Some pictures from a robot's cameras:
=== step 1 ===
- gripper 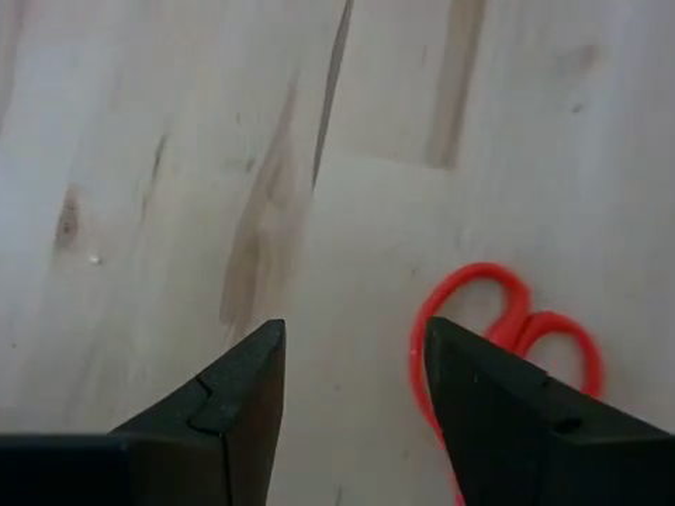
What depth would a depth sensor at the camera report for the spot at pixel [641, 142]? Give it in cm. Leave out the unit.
14.5
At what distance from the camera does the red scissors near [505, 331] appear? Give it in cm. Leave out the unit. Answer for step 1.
13.9
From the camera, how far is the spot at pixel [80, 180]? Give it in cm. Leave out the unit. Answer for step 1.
15.5
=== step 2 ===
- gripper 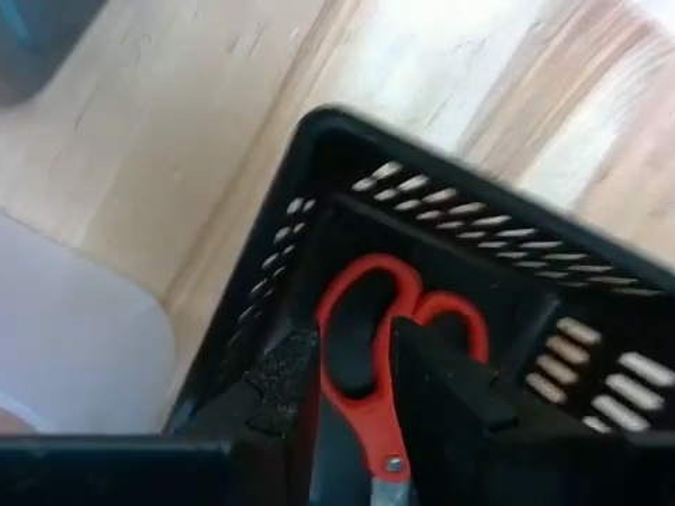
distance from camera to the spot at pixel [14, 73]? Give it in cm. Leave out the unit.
12.6
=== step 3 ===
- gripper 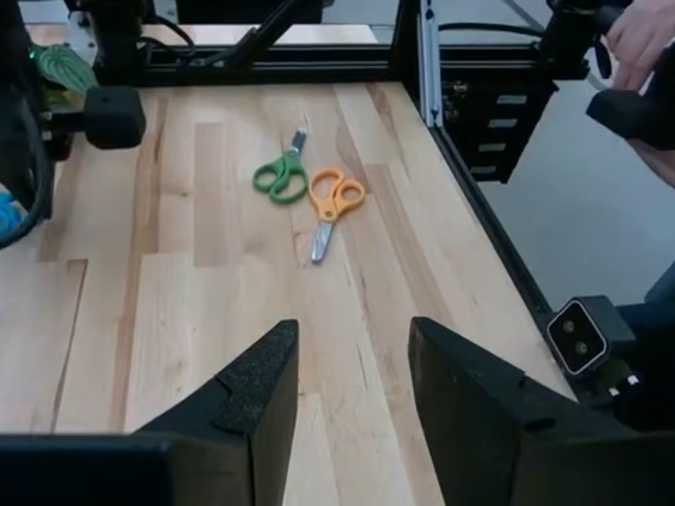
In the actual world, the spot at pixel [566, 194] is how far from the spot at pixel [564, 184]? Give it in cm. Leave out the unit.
6.4
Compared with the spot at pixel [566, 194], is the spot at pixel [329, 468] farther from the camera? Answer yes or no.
No
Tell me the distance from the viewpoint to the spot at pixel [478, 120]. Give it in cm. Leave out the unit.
69.3
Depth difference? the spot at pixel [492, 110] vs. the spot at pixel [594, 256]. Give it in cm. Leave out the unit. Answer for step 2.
4.0
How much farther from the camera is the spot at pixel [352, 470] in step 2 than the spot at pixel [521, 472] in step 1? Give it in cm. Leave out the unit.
9.1
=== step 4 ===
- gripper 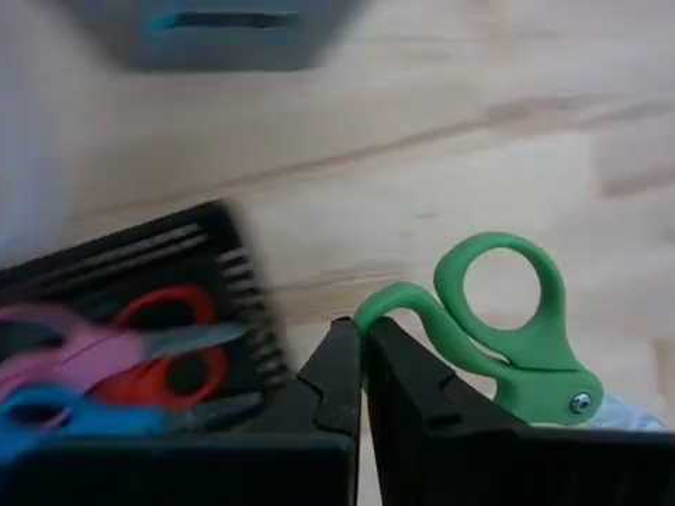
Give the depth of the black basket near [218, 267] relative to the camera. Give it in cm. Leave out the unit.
21.3
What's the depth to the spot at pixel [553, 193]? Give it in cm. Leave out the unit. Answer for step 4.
25.9
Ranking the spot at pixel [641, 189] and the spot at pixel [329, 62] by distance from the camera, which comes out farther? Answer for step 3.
spot at pixel [641, 189]
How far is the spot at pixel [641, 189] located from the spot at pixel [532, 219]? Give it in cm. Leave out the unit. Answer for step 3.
58.5
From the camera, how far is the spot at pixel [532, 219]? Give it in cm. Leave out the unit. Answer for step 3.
171.5
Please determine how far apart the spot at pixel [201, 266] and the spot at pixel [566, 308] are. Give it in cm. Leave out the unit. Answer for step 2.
11.7
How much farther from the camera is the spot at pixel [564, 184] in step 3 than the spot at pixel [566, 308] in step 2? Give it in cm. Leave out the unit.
173.1
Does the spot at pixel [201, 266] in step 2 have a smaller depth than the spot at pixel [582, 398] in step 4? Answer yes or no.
No
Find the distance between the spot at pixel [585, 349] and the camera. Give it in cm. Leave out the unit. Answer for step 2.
13.8
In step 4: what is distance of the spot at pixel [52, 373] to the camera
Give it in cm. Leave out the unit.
18.5
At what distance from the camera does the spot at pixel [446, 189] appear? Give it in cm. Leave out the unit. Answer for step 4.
24.5
